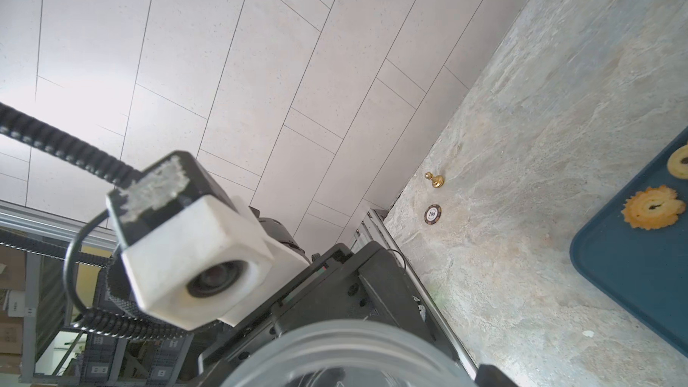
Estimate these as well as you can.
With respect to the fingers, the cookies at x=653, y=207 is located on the right.
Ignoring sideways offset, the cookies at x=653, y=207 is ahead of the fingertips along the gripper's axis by 178 millimetres.
